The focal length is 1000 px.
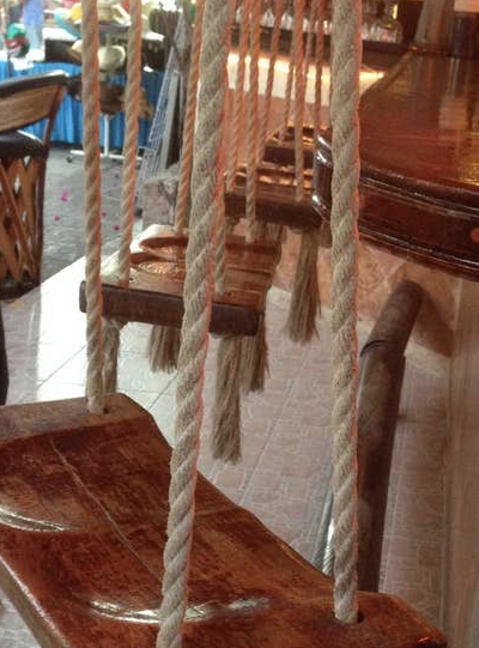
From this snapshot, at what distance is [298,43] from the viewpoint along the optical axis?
86.5 inches

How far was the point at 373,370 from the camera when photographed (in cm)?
274

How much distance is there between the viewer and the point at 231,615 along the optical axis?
0.91 metres

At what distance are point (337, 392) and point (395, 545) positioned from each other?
2306 mm

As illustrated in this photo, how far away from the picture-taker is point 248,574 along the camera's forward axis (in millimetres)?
987

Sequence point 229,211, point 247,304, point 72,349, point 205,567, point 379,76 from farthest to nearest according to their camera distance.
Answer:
point 72,349 > point 379,76 > point 229,211 > point 247,304 > point 205,567

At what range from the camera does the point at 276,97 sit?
193 inches

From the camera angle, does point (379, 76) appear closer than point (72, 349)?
Yes

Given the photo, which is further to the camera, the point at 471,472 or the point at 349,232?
the point at 471,472

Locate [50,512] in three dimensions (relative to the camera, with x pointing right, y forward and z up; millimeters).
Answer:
(-203, 1079, -203)

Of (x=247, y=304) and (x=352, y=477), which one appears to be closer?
(x=352, y=477)

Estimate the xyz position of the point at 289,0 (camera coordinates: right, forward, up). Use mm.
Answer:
(230, 4637, 1466)

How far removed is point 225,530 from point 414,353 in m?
3.52

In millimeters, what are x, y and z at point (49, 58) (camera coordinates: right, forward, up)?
(-1738, 9491, 2437)

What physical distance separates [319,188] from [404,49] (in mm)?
3056

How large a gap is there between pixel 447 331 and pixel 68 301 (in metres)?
1.84

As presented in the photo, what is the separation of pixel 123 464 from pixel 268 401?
9.22 ft

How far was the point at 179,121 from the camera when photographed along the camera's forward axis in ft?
23.1

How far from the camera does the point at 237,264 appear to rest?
6.21ft

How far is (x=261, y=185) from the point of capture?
2332 millimetres

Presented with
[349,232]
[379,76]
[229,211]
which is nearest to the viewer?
[349,232]

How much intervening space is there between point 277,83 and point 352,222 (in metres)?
3.97

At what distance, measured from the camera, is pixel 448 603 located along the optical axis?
2.56m
